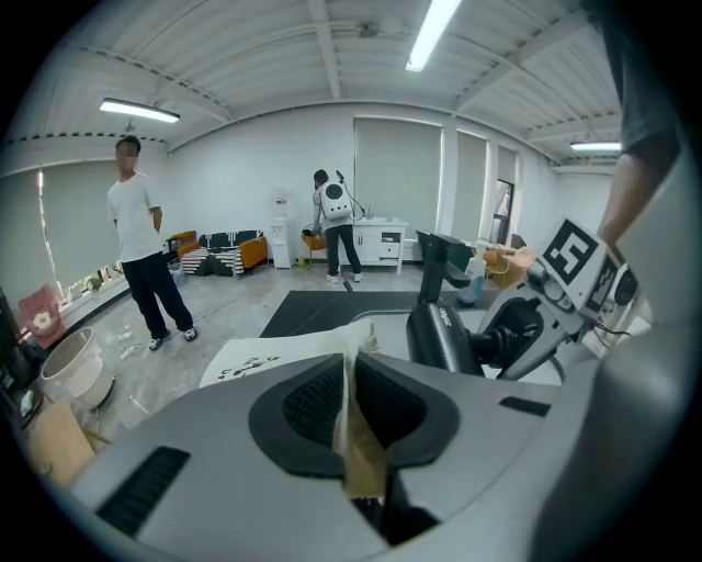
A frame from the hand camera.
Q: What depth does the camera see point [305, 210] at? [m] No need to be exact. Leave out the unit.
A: 2.62
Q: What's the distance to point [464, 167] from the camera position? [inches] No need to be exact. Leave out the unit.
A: 90
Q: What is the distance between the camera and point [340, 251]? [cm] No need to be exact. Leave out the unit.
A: 237
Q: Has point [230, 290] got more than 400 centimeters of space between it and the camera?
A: no
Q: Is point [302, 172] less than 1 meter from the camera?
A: no
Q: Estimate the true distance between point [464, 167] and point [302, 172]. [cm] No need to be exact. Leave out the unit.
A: 287
